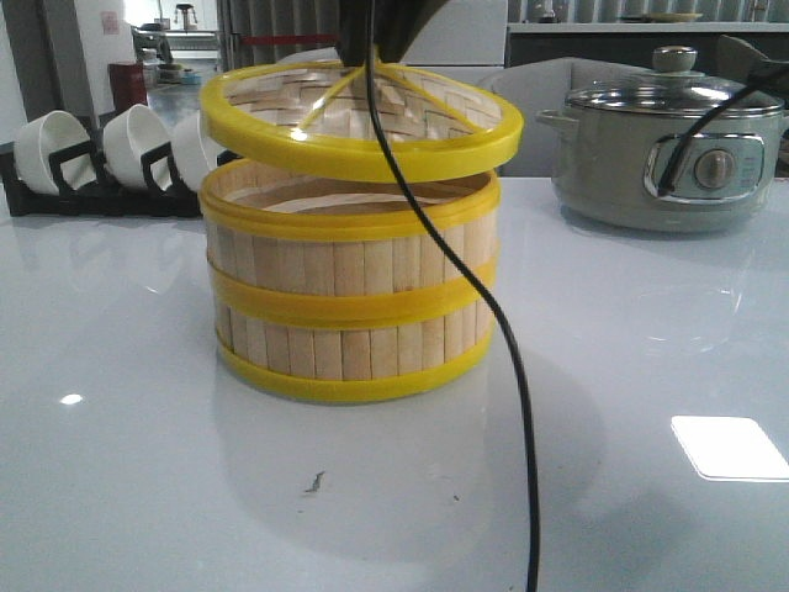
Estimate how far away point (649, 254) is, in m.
0.664
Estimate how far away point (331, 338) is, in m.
0.384
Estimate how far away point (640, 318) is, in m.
0.518
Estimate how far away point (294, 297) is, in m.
0.374
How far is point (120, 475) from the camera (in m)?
0.342
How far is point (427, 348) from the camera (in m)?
0.401
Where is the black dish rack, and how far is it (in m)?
(79, 188), 0.845 m
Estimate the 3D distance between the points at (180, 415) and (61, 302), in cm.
23.7
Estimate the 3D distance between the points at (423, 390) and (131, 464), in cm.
18.5
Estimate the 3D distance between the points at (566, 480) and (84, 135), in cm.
79.0
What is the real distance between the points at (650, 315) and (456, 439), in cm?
24.8
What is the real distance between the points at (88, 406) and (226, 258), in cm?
13.7
